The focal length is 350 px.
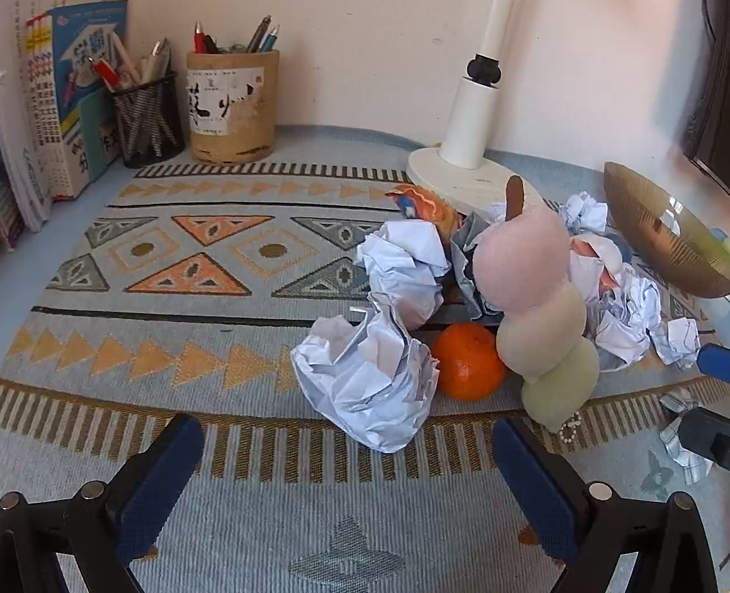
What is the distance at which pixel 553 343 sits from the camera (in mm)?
139

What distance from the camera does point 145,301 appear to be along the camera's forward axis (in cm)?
18.0

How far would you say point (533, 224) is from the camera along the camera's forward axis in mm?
130

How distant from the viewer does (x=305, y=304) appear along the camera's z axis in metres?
0.20

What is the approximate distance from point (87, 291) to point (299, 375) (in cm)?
16.6

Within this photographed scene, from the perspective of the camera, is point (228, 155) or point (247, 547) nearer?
point (247, 547)

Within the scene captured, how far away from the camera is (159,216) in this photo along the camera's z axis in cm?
24.4

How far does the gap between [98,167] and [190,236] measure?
0.21 m

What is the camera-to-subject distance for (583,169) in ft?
1.44

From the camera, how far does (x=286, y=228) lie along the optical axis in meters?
0.25

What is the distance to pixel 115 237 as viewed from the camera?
0.22 meters

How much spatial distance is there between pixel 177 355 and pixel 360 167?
0.27 meters

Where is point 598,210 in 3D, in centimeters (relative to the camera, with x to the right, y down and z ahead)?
(24.9, -9.5, 30.0)

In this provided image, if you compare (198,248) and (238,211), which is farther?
(238,211)

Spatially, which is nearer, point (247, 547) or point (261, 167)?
point (247, 547)

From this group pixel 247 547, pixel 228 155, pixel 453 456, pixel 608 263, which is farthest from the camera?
pixel 228 155

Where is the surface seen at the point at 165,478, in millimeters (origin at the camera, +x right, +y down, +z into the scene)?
(-52, 48, 71)

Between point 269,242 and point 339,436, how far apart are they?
0.15 metres

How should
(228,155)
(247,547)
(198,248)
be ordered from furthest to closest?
(228,155)
(198,248)
(247,547)

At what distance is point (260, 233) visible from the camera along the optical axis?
0.24 metres

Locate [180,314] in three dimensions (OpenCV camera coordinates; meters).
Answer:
(-0.105, 0.009, 0.178)

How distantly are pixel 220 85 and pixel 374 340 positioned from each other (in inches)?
11.18

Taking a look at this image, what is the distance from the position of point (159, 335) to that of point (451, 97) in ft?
1.33
